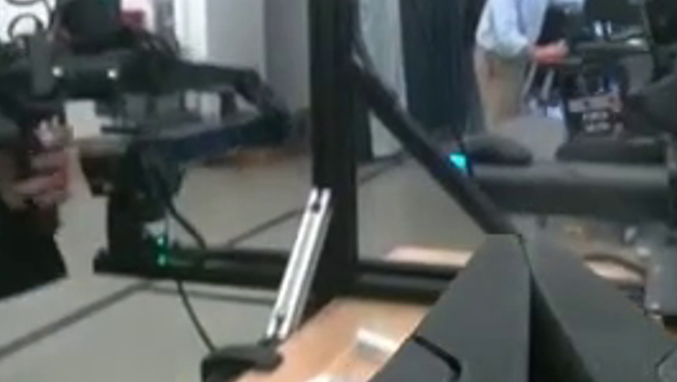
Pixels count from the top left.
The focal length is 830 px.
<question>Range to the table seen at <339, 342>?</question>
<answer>~71.6 cm</answer>
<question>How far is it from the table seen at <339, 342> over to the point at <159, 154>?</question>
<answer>~31.6 cm</answer>
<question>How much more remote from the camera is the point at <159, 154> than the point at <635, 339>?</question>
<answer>~83.3 cm</answer>
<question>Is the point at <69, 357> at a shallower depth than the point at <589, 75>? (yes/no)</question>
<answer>no</answer>
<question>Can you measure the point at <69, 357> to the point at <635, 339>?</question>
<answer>~271.5 cm</answer>
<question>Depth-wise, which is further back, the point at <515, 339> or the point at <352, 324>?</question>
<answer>the point at <352, 324></answer>
